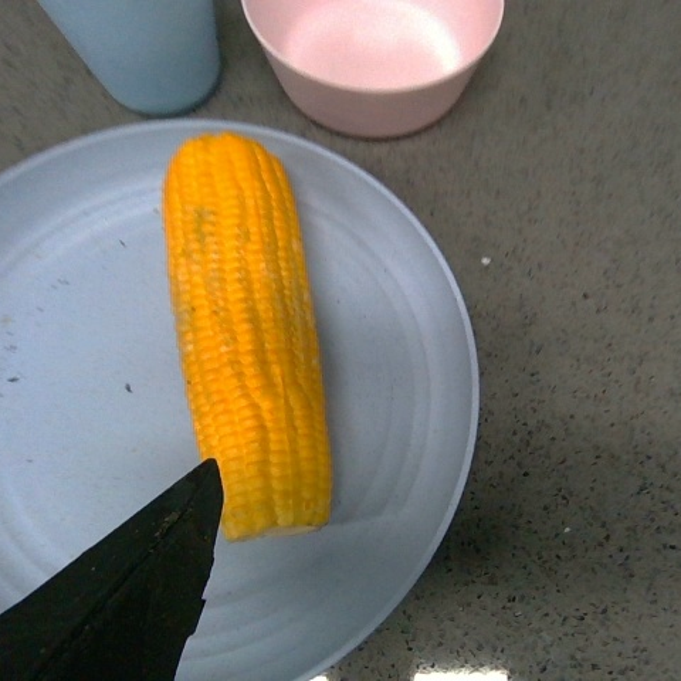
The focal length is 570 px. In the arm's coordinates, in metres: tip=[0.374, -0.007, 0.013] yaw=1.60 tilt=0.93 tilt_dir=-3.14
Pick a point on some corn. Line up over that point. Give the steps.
Corn: pixel (247, 339)
Spot straight below the gripper: (409, 531)
Gap right in the picture ≈ -0.055 m
Gap up in the picture ≈ 0.057 m
Picture right, in the arm's axes = (cos(yaw), sin(yaw)) = (cos(1.60), sin(1.60)) = (-0.029, 1.000)
Picture up, in the arm's axes = (-sin(yaw), cos(yaw)) = (-1.000, -0.029)
Move = gap right · picture right + gap up · picture up = -0.055 · (-0.029, 1.000) + 0.057 · (-1.000, -0.029) = (-0.055, -0.057) m
Target = tip + move = (0.374, -0.007) + (-0.055, -0.057) = (0.319, -0.064) m
Distance to move = √((-0.055)² + (-0.057)²) = 0.079 m
Lined up before the move (within 0.02 m)? 0.079 ≥ 0.02, so no
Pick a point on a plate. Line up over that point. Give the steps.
Plate: pixel (67, 432)
Spot straight below the gripper: (409, 531)
Gap right in the picture ≈ -0.132 m
Gap up in the picture ≈ 0.036 m
Picture right, in the arm's axes = (cos(yaw), sin(yaw)) = (cos(1.60), sin(1.60)) = (-0.029, 1.000)
Picture up, in the arm's axes = (-sin(yaw), cos(yaw)) = (-1.000, -0.029)
Move = gap right · picture right + gap up · picture up = -0.132 · (-0.029, 1.000) + 0.036 · (-1.000, -0.029) = (-0.032, -0.133) m
Target = tip + move = (0.374, -0.007) + (-0.032, -0.133) = (0.342, -0.140) m
Distance to move = √((-0.032)² + (-0.133)²) = 0.137 m
Lined up before the move (within 0.02 m)? 0.137 ≥ 0.02, so no
